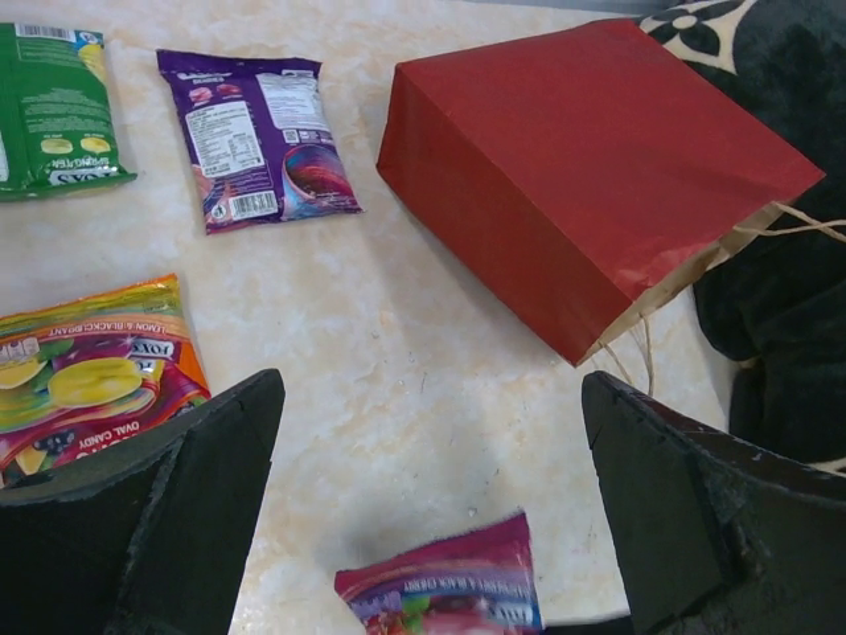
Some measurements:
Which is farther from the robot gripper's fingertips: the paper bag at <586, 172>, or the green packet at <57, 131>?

The green packet.

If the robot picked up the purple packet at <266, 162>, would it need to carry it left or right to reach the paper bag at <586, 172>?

Right.

